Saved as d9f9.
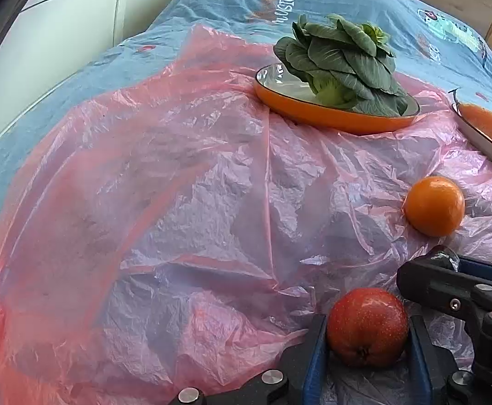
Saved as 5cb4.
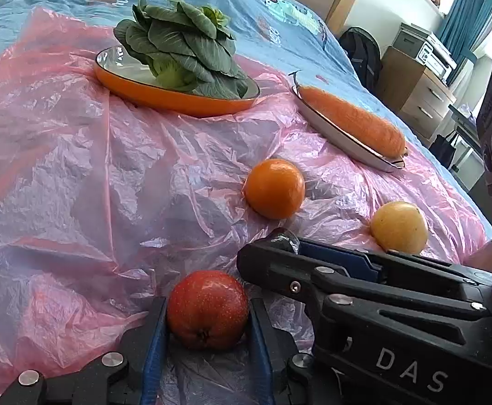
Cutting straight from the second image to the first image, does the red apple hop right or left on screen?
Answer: right
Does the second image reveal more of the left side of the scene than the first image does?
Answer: no
